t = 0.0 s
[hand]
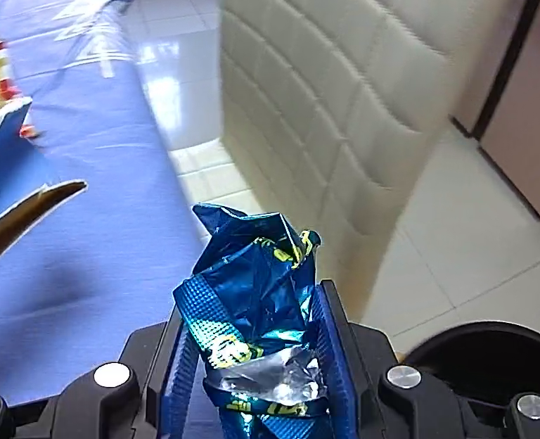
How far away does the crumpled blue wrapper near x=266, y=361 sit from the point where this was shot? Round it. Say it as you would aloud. nine centimetres
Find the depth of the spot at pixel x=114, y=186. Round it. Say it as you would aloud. twenty-six centimetres
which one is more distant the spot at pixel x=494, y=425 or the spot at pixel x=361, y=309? the spot at pixel x=361, y=309
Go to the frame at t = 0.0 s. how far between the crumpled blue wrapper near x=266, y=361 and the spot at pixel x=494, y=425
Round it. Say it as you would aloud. five centimetres
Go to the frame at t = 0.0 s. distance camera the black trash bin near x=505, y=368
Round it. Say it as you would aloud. thirty-one centimetres
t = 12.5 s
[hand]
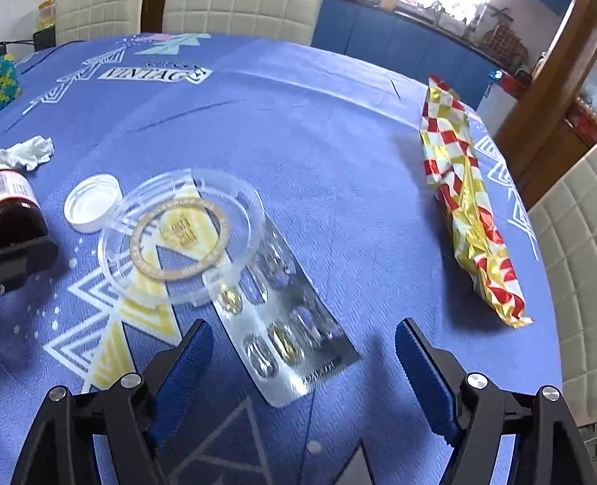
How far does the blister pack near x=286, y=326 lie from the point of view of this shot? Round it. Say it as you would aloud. thirteen centimetres
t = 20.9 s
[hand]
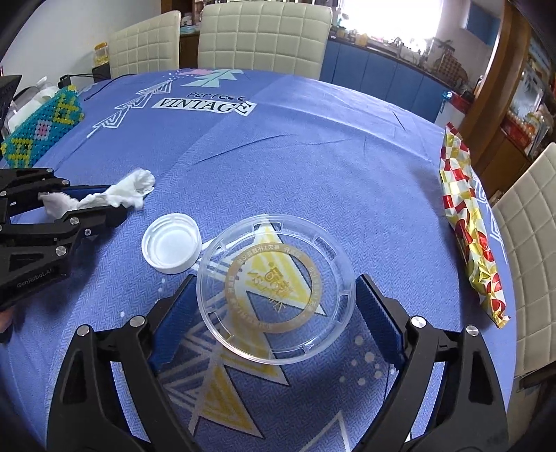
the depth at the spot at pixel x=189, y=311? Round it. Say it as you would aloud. ten centimetres
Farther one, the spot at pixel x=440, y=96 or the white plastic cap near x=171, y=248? the spot at pixel x=440, y=96
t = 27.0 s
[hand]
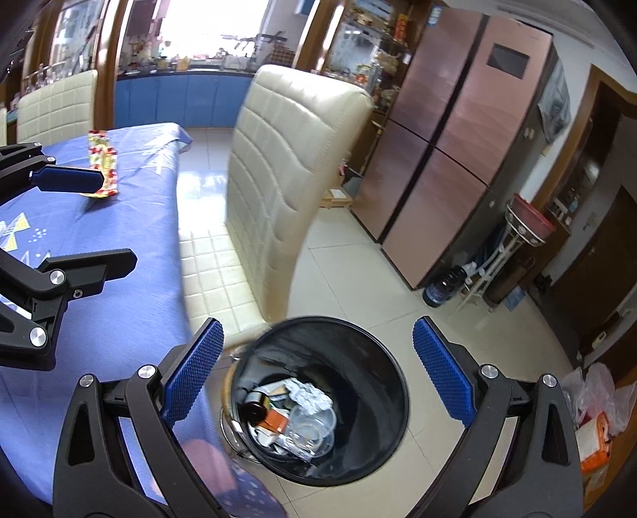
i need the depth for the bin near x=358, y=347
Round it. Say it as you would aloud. thirty-three centimetres
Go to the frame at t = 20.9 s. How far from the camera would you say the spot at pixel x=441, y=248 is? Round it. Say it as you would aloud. fifteen centimetres
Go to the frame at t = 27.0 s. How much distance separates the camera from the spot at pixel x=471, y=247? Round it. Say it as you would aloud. one hundred thirty-eight centimetres
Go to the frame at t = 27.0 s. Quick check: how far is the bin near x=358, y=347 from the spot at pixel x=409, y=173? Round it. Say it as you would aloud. one hundred twenty-nine centimetres
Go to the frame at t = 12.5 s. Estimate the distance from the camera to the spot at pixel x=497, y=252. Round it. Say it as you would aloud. sixteen centimetres
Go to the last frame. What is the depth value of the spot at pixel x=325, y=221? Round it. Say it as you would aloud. one hundred seventy-two centimetres
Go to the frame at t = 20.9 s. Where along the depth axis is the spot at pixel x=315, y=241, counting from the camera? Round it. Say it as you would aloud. fourteen centimetres
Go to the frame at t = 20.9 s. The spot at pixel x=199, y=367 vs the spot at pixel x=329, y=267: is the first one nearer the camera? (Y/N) Y
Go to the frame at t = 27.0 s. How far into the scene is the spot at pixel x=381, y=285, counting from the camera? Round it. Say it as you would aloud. one hundred forty-one centimetres
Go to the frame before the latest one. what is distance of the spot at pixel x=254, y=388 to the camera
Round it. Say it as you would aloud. nine centimetres
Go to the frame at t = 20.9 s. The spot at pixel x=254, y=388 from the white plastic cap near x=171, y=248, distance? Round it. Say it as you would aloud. ten centimetres
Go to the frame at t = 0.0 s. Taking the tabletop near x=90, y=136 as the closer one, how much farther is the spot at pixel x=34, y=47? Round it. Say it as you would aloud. seven centimetres
